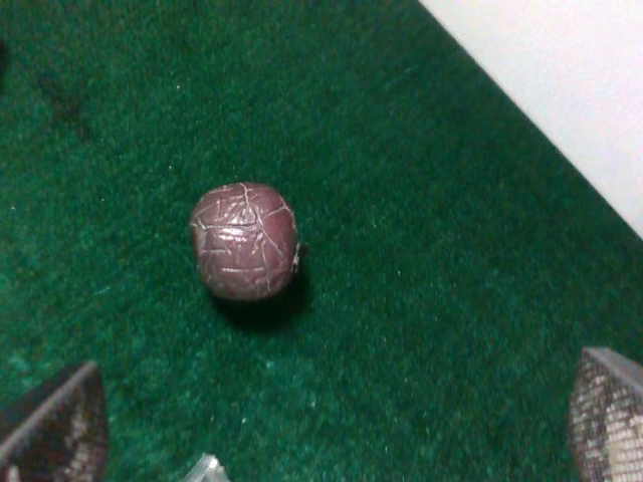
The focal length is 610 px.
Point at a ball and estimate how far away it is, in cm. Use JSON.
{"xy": [243, 242], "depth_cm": 28.0}
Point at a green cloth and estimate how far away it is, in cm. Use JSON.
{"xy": [453, 300], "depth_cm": 35.6}
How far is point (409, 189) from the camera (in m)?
0.367
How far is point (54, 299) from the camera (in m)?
0.316
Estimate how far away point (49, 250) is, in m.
0.321
